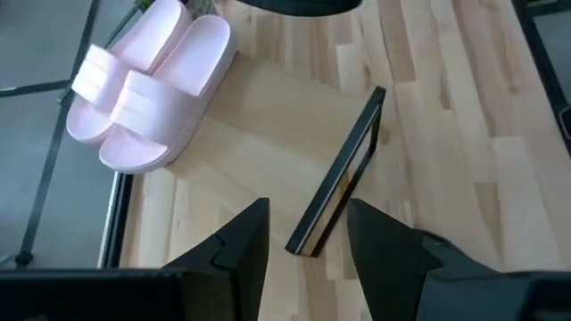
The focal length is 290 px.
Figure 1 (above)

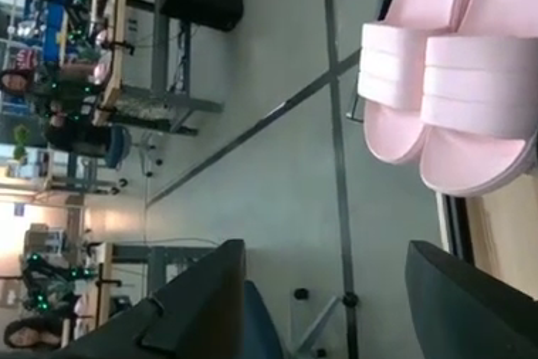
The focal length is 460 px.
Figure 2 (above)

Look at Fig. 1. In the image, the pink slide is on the left.
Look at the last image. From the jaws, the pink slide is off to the right as seen in the photo.
